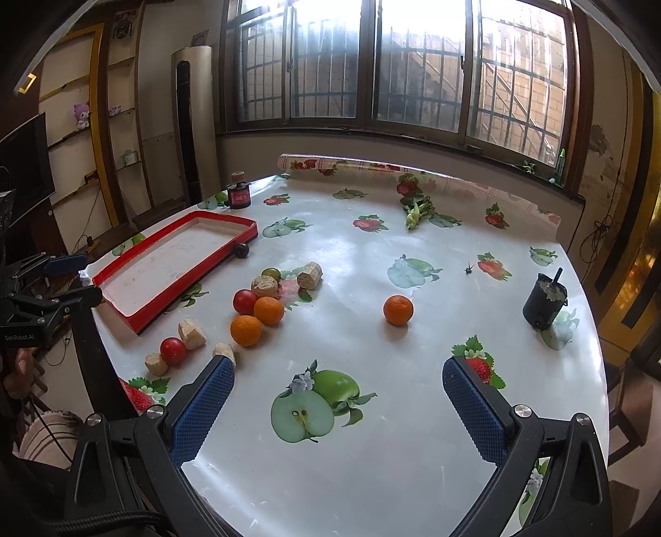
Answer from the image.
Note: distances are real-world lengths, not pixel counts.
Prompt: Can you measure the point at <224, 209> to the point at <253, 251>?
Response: about 253 millimeters

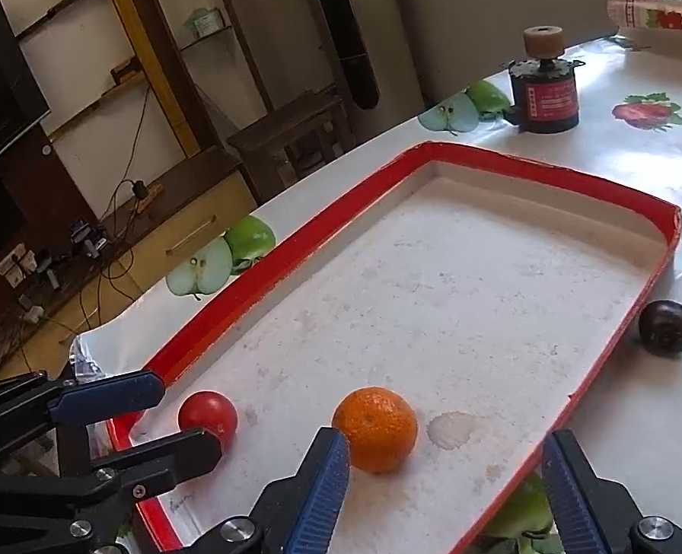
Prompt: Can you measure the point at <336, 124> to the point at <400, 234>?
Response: about 1375 millimeters

